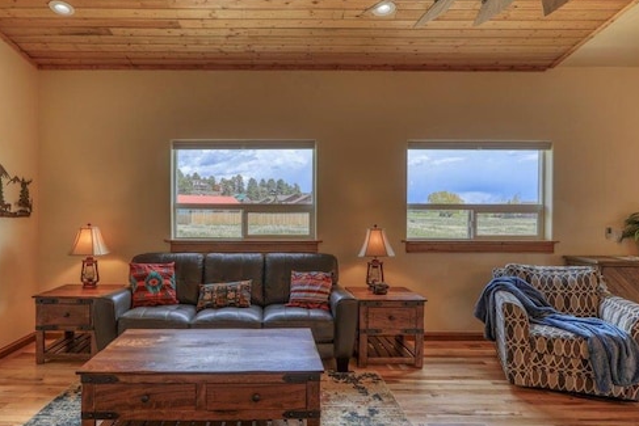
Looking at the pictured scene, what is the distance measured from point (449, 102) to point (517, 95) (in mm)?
703

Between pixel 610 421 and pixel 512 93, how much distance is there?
10.2ft

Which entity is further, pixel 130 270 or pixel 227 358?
pixel 130 270

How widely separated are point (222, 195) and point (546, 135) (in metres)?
3.39

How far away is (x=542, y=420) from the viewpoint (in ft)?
9.50

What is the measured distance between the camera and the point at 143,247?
4.32 meters

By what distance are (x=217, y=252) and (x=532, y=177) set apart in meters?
3.37

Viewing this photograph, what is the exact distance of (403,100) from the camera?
180 inches

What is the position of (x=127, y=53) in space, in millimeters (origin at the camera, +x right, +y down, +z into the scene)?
(-1862, -1552, 4094)

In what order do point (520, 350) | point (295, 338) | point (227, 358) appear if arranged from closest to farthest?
1. point (227, 358)
2. point (295, 338)
3. point (520, 350)

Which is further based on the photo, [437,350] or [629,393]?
[437,350]

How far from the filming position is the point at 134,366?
2.23 m

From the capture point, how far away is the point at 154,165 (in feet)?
14.3

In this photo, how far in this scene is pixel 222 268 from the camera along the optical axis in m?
4.06

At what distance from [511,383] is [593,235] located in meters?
2.12

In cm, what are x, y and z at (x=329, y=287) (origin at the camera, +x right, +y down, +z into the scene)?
(8, 67, 392)

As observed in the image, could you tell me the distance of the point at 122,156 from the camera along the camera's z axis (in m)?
4.31

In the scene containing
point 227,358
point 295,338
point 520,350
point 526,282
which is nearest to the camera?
point 227,358

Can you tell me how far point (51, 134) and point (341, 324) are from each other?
11.4ft

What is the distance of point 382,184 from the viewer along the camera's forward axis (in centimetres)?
453

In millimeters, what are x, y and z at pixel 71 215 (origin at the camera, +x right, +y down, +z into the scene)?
(-2559, 26, 4277)

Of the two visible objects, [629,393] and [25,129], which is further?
[25,129]

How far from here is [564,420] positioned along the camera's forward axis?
2913mm
